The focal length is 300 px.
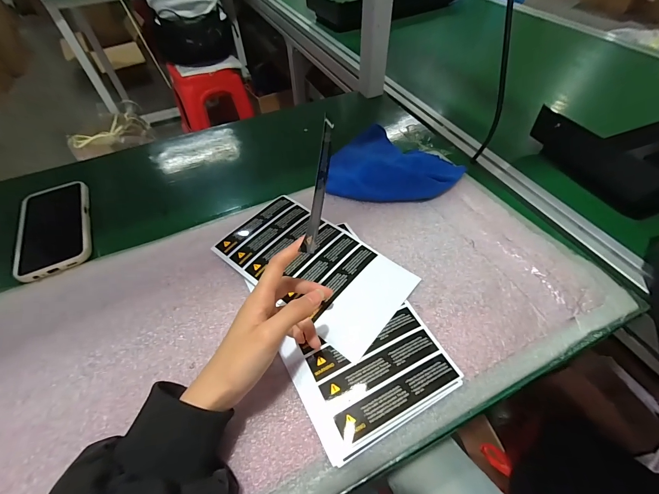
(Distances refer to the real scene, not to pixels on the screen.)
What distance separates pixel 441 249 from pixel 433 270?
34 millimetres

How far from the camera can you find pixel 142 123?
5.154 ft

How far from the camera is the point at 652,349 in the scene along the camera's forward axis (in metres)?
0.35

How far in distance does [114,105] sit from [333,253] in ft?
6.02

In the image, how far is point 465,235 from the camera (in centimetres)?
39.1

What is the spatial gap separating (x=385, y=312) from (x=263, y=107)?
1.56 meters

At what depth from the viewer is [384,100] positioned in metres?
0.63

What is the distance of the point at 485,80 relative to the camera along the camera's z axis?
3.903 ft

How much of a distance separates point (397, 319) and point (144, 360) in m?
0.26

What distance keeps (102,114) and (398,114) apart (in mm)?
1741

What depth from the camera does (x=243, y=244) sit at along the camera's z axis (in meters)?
0.38

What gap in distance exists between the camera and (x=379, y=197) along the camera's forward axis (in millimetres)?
437

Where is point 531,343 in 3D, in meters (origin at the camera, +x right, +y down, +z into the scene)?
(0.204, 0.097, 0.305)

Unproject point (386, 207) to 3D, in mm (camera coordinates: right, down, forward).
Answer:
(80, -56, 427)

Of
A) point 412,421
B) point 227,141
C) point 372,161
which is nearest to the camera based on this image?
point 412,421

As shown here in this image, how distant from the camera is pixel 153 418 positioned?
8.51 inches

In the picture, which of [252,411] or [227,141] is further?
[227,141]

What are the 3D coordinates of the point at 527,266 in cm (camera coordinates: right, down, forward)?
(23.1, 2.3, 35.3)

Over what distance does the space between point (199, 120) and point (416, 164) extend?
1298mm

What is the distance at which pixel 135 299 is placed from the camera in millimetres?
334

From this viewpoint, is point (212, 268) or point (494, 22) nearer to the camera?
point (212, 268)

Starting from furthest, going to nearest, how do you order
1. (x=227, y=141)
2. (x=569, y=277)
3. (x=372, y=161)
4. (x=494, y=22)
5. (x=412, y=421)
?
(x=494, y=22), (x=227, y=141), (x=372, y=161), (x=569, y=277), (x=412, y=421)

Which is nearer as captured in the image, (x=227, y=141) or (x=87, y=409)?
(x=87, y=409)
